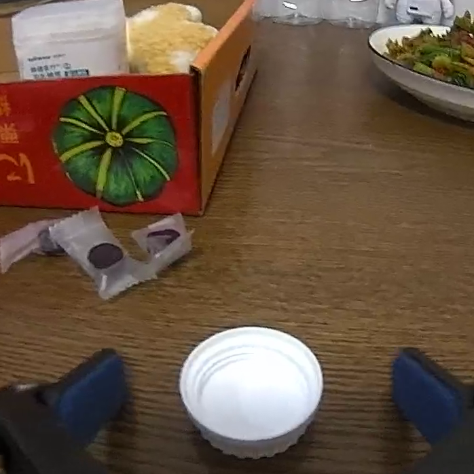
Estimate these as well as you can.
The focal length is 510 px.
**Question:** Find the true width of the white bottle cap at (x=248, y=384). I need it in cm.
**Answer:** Approx. 4.0 cm.

